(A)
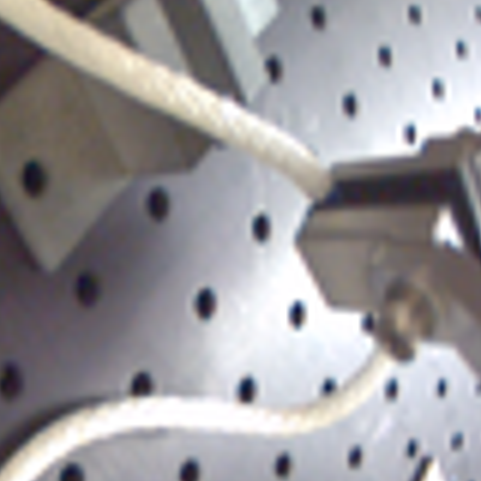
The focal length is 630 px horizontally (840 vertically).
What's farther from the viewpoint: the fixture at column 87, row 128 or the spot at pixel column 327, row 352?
spot at pixel column 327, row 352
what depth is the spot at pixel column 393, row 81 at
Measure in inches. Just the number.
8.5
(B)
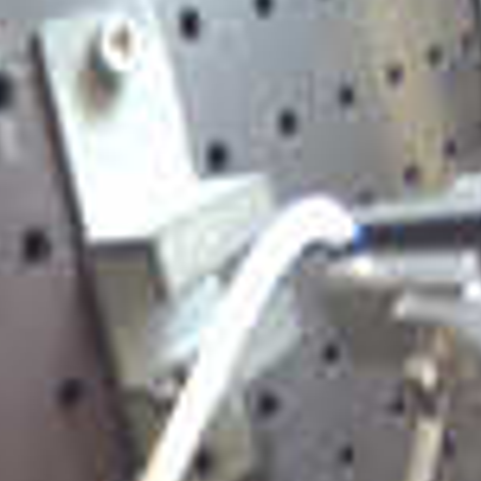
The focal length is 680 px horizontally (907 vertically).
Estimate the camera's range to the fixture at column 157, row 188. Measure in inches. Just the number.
5.6
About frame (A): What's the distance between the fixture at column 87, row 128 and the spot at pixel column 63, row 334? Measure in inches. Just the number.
1.4
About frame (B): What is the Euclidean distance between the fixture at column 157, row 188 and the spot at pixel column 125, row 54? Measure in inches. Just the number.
0.9
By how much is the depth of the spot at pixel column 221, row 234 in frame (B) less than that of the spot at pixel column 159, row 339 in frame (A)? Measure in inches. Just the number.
1.3
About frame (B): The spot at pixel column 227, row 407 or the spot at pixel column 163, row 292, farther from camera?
spot at pixel column 227, row 407
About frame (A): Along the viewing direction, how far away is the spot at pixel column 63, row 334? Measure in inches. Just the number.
5.5
